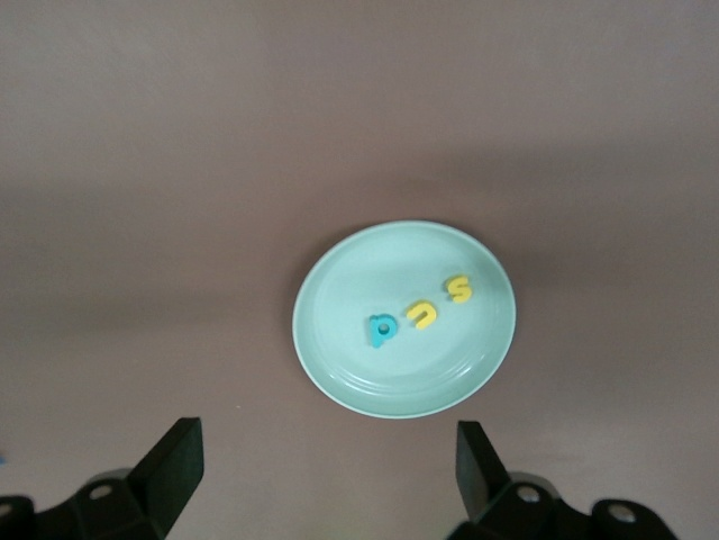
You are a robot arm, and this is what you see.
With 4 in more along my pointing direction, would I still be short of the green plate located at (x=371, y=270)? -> Yes.
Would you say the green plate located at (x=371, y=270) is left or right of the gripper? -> From the hand's current position, the green plate located at (x=371, y=270) is to the right.
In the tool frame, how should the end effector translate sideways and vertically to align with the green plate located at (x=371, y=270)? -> To line the gripper up with the green plate located at (x=371, y=270) in its own frame, it should move 0.8 in to the right and 1.4 in up.
